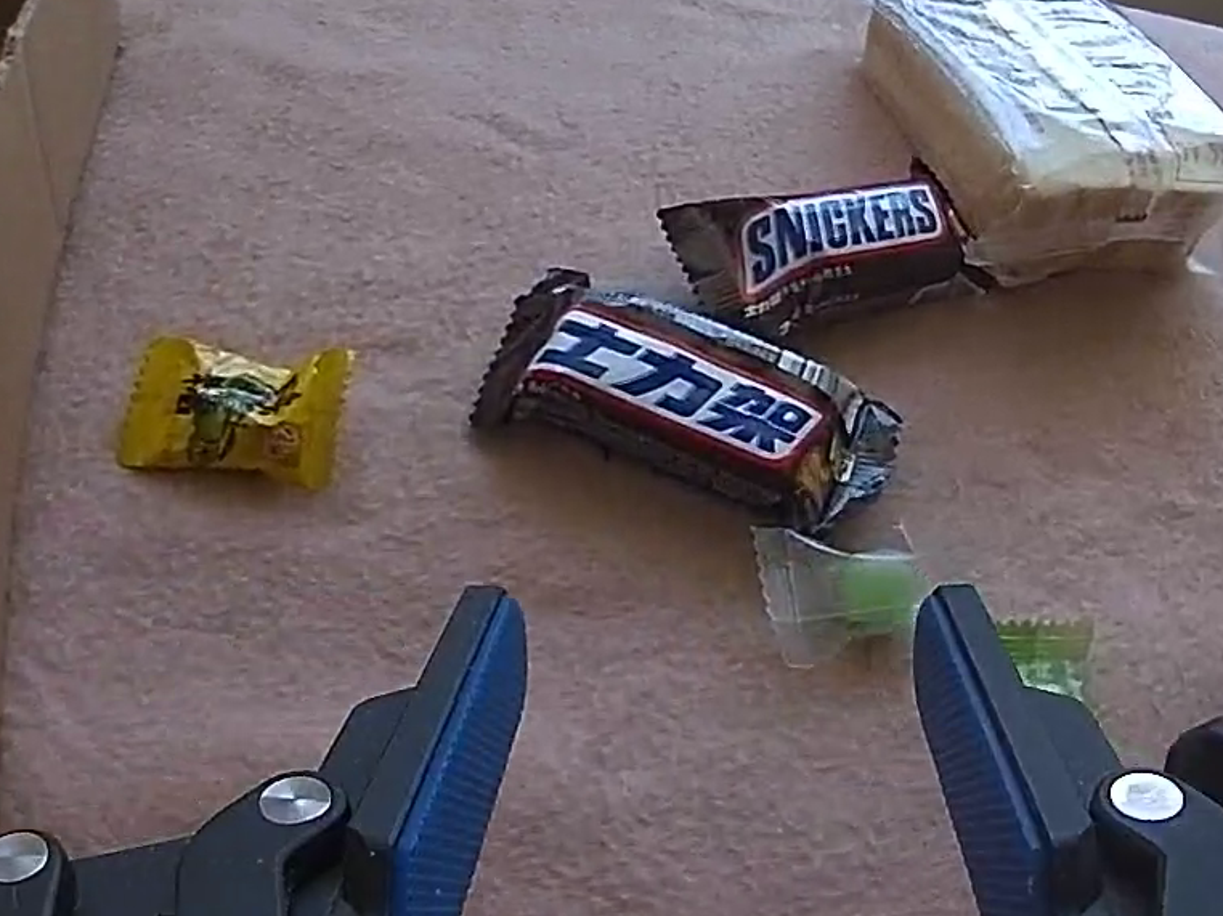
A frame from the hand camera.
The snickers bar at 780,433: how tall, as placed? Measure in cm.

~1.8 centimetres.

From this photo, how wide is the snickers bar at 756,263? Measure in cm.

~2.8 centimetres.

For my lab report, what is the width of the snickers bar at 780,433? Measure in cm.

~3.1 centimetres.

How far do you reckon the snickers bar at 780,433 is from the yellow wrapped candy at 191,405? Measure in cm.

~11.4 centimetres.

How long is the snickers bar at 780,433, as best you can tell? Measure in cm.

~8.2 centimetres.

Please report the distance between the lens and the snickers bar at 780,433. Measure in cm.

~18.5 centimetres.

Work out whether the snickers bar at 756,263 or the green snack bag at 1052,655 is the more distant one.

The snickers bar.

